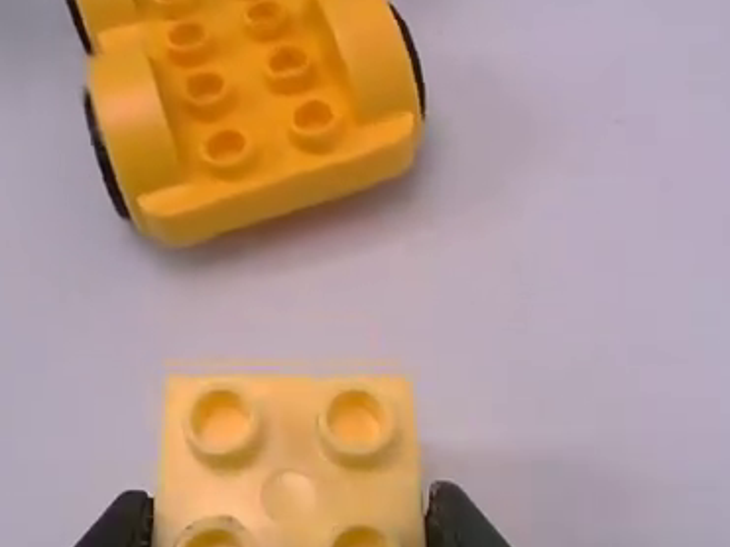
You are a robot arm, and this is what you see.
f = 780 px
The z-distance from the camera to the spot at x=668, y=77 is 16.9 cm.
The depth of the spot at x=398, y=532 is 9.1 cm.
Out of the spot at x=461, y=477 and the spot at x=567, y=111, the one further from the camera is the spot at x=567, y=111.
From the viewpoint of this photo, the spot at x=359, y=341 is 13.7 cm away.
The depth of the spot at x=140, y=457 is 12.6 cm.
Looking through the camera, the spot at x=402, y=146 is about 14.0 cm away.
